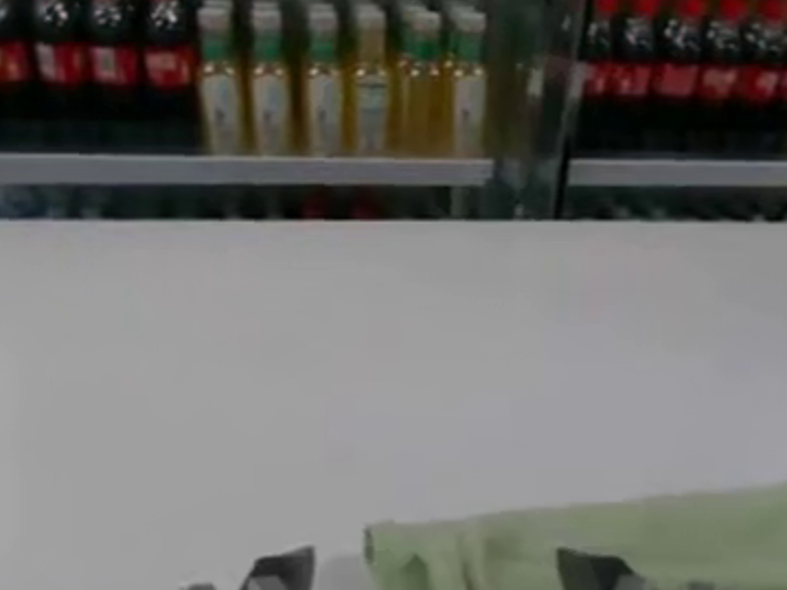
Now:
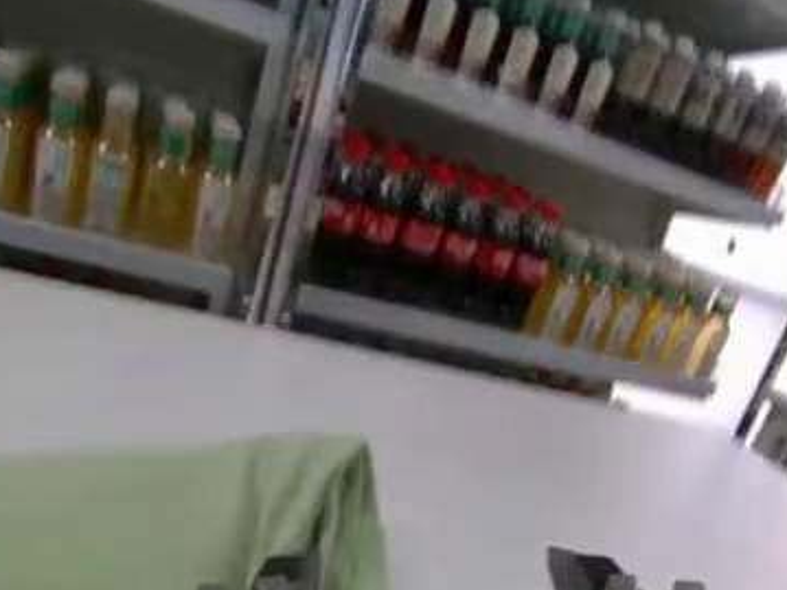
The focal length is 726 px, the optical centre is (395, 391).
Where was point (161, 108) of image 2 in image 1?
[404, 16]
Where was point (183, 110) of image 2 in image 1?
[425, 12]
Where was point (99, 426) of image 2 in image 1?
[560, 351]
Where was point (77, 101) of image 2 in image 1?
[333, 33]
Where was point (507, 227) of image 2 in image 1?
[769, 43]
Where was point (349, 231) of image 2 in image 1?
[602, 92]
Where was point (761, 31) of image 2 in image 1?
out of view
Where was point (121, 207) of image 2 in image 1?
[386, 124]
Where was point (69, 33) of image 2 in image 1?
out of view
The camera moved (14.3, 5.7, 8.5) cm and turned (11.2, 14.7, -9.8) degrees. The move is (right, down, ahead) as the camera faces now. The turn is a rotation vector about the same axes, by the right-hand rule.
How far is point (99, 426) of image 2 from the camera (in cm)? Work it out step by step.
In image 1: (560, 351)
Lens distortion: small
With the camera's turn undone = (560, 351) rotated by (-11.2, -14.7, 9.8) degrees = (364, 506)
Disparity in x = 364 - 99 = 265 px
Pixels from centre = 364 - 395 = -31 px
Depth = (focal length · move right - pixels from centre · move ahead) / disparity = (726 · 14.3 - (-31) · 8.5) / 265 = (10381.8 - (-263.5)) / 265 = 10645.3 / 265 = 40.2 cm
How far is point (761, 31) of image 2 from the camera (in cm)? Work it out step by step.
In image 1: out of view, so can't triangulate
Depth ≈ 139.5 cm
